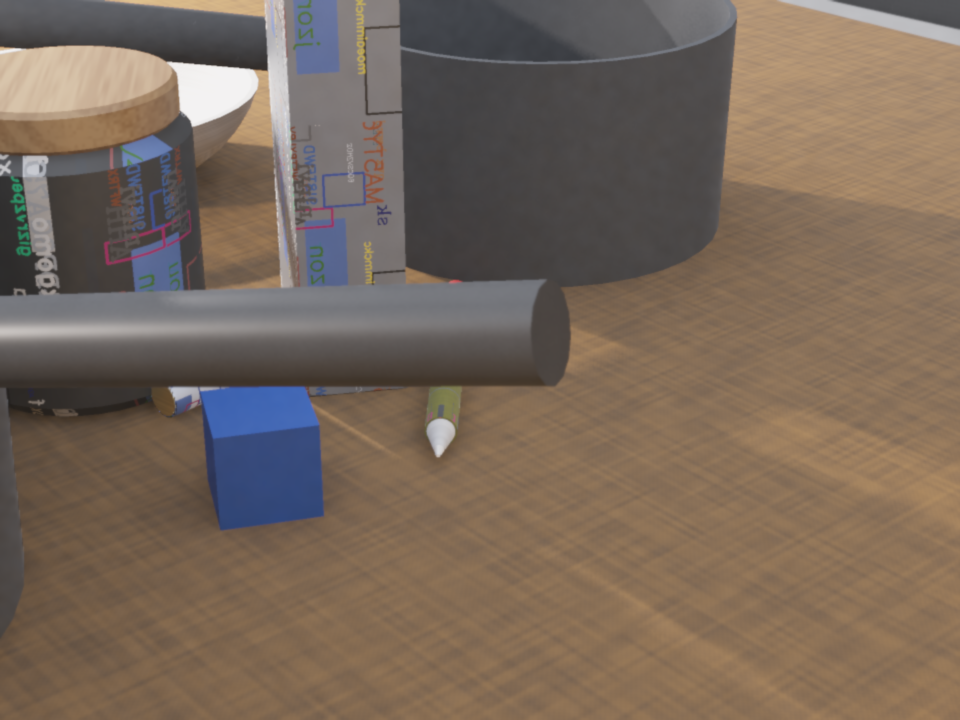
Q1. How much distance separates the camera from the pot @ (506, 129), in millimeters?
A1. The camera is 675 mm from the pot @ (506, 129).

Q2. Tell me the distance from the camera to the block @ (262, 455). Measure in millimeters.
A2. Roughly 529 mm from the viewpoint.

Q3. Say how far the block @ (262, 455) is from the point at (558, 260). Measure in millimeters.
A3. About 210 mm, straight-line.

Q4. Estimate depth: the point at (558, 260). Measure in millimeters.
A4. Roughly 701 mm.

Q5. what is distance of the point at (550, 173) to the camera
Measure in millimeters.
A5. I'd say 683 mm.

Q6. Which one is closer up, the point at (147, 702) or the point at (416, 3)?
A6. The closer one is the point at (147, 702).

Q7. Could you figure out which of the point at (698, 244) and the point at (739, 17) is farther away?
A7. It would be the point at (739, 17).

